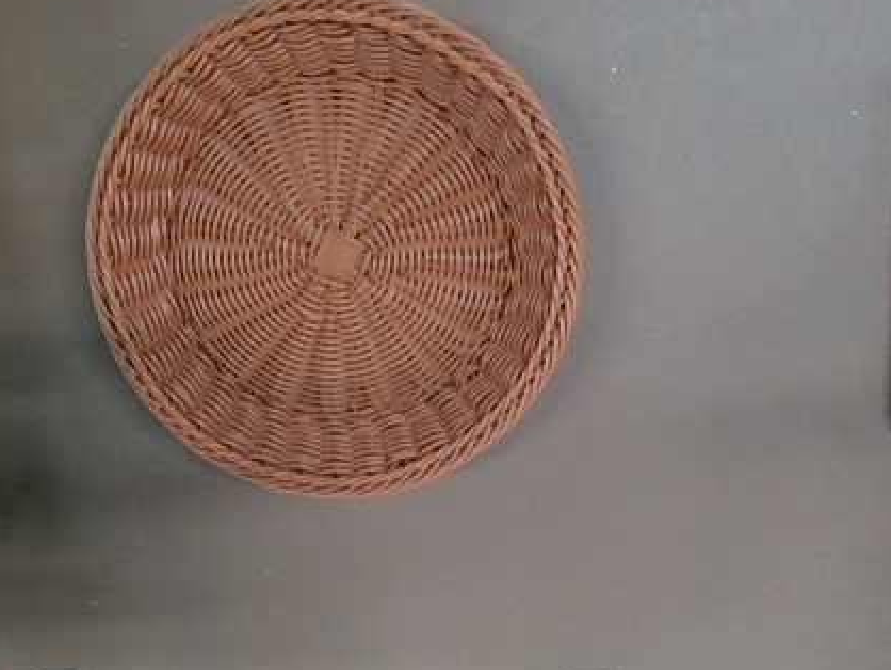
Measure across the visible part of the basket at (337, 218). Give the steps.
Actual span ≈ 28.9 cm
Opposite edges: (88, 245), (580, 245)
Span in pixels = 580 - 88 = 492 px
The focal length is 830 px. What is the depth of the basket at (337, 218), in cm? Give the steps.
Depth = focal length · actual span / span in pixels = 830 · 28.9 / 492 = 48.8 cm
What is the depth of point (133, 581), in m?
0.616
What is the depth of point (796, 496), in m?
0.582
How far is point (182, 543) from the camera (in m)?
0.605
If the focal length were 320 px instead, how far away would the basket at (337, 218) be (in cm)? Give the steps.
Depth = focal length · actual span / span in pixels = 320 · 28.9 / 492 = 18.8 cm
